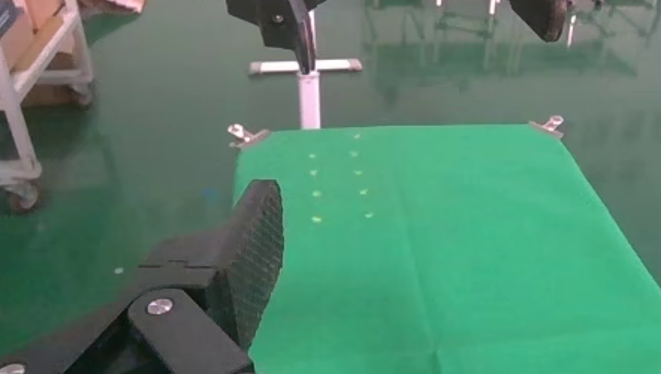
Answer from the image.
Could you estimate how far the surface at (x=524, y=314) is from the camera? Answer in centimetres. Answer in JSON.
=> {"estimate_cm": 83}
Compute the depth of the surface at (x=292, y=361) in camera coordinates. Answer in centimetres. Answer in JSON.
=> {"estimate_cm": 82}
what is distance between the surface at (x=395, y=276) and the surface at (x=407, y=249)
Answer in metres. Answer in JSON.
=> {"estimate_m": 0.06}
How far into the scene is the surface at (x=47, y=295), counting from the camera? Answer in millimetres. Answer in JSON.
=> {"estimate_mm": 1594}
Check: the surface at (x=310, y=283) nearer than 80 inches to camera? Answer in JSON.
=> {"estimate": true}
